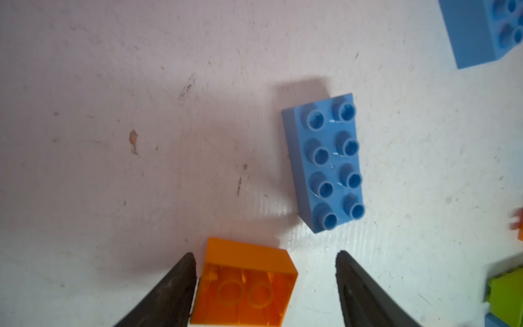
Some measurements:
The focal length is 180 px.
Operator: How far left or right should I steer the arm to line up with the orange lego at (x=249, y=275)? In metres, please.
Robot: 0.007 m left
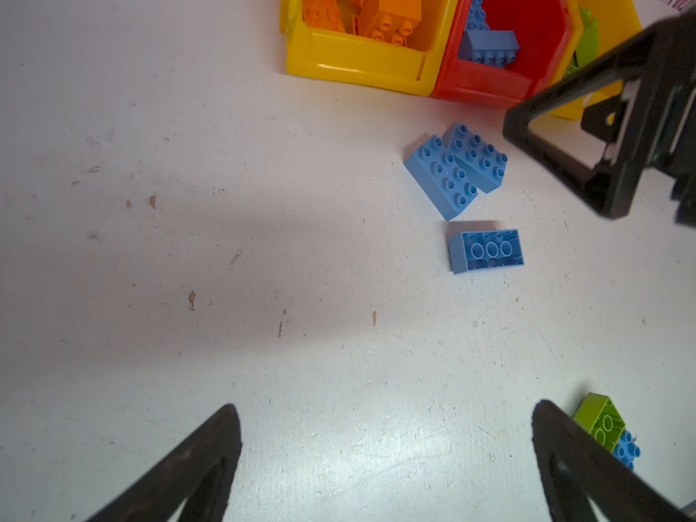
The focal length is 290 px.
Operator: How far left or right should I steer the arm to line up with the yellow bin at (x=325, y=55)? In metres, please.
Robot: 0.040 m left
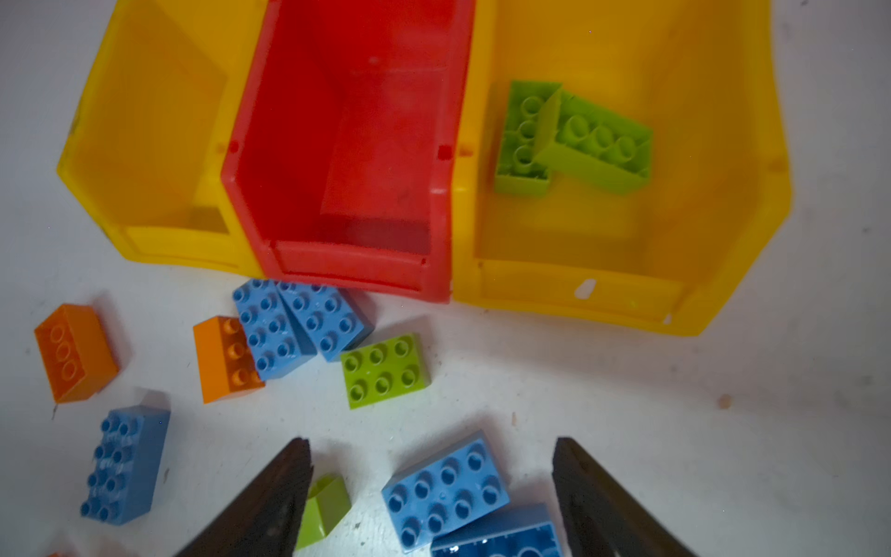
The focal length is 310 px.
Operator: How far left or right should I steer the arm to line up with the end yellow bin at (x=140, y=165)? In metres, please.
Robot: 0.225 m left
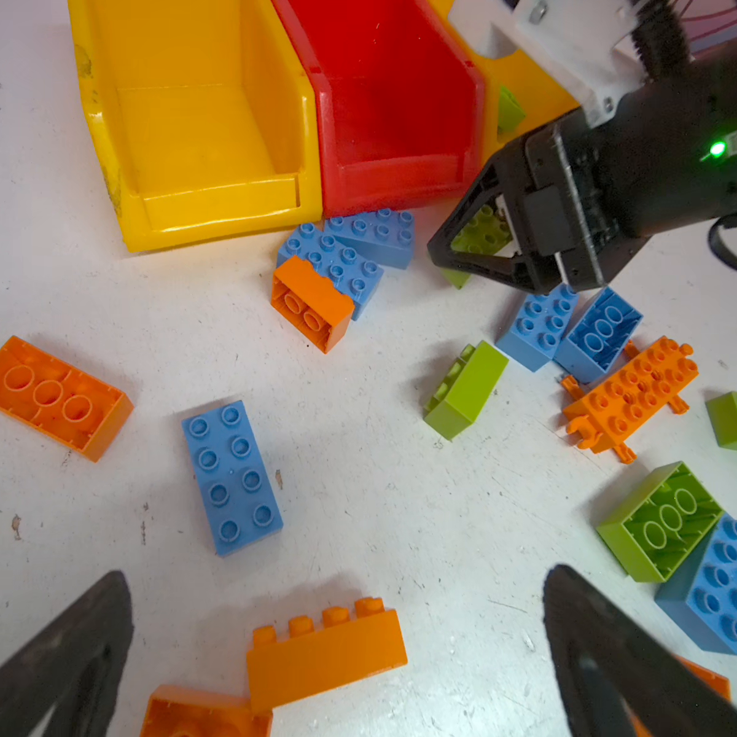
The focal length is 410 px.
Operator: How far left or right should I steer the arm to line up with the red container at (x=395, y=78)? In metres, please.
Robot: 0.056 m right
